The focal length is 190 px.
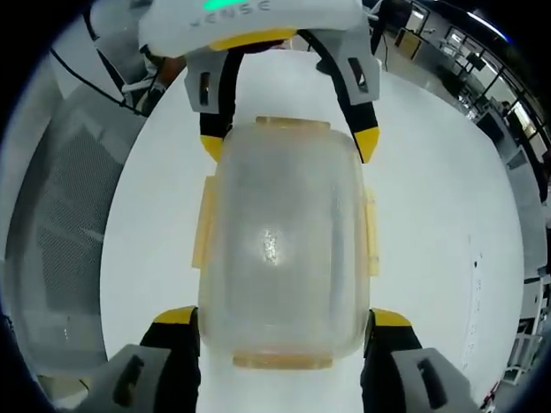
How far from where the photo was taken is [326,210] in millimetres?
113

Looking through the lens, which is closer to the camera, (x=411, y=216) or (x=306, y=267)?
(x=306, y=267)

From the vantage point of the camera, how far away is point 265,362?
0.08 meters

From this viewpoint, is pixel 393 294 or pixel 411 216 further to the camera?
pixel 411 216

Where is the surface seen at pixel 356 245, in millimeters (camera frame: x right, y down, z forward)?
(50, 24, 106)

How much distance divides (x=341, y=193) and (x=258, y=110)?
20.0cm

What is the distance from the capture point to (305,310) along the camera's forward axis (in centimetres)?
9.2

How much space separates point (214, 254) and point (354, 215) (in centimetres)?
9.0

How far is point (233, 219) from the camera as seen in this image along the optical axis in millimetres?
111

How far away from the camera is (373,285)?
165mm

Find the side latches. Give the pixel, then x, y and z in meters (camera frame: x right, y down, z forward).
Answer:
[205, 228], at (-0.044, 0.014, 0.111)

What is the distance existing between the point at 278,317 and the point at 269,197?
0.07 metres

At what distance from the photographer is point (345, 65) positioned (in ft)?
0.25

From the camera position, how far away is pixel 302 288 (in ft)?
0.32

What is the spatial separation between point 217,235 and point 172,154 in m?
0.18

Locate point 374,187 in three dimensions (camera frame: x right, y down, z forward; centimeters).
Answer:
(12.1, -2.4, 20.6)

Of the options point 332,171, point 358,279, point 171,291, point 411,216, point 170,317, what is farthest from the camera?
point 411,216

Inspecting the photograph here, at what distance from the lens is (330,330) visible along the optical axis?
8.7cm
